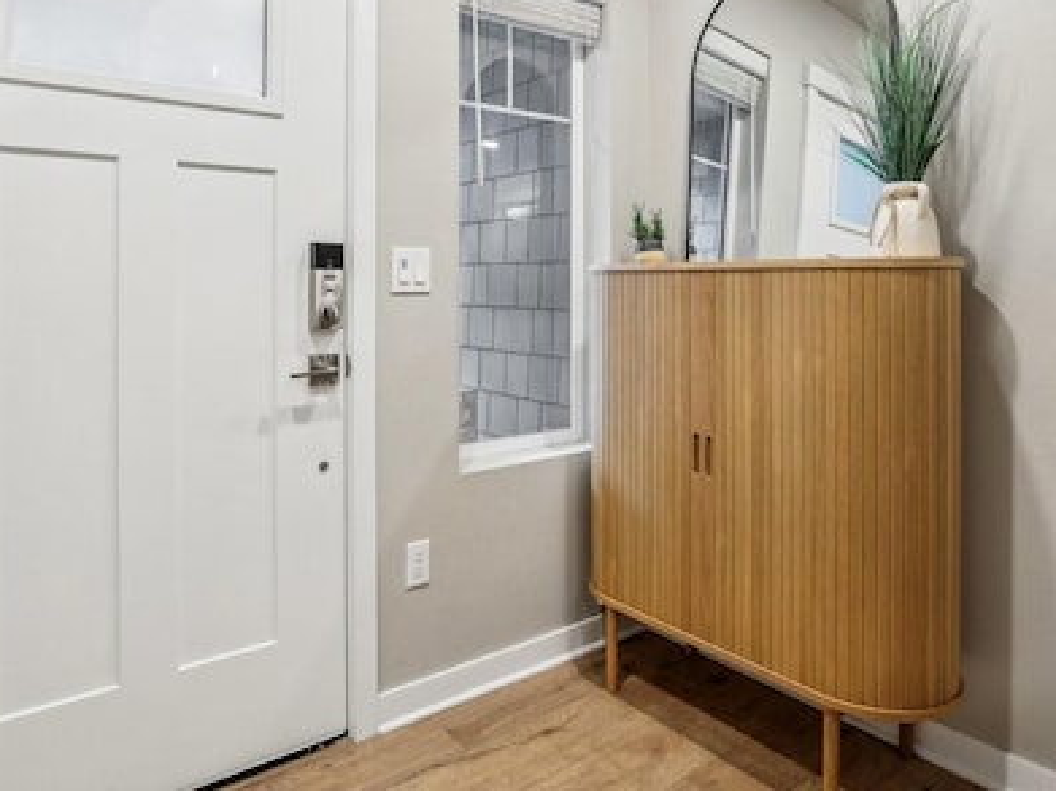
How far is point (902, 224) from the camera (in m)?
1.726
